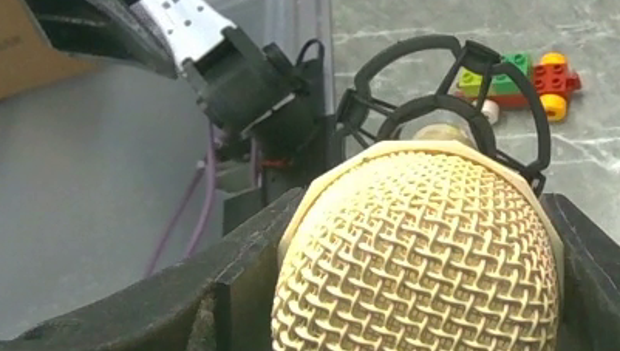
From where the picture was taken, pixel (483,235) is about 9.5 cm away.
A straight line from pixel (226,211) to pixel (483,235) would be 64.4 cm long.
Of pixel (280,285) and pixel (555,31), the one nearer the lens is pixel (280,285).
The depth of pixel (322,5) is 83.1 cm.
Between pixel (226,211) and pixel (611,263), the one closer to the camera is pixel (611,263).
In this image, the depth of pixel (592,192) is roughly 53.9 cm.
